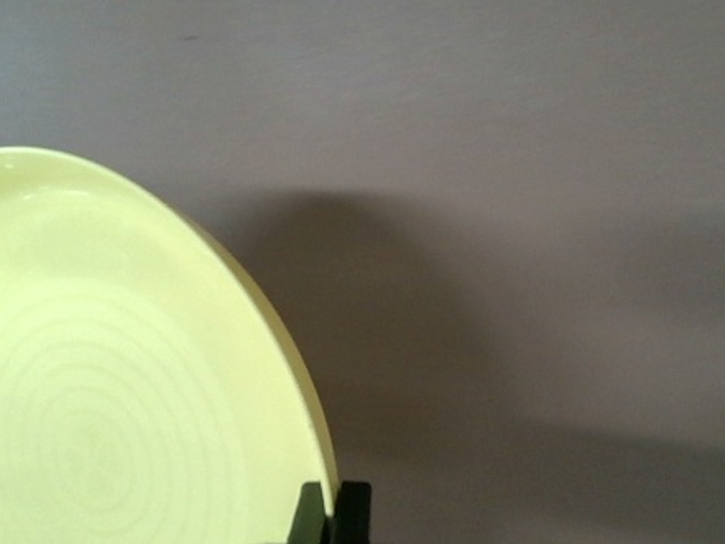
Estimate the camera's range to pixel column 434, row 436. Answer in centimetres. 25 cm
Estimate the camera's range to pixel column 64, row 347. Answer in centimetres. 20 cm
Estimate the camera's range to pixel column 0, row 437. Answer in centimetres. 22 cm
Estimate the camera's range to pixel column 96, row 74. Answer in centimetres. 27 cm
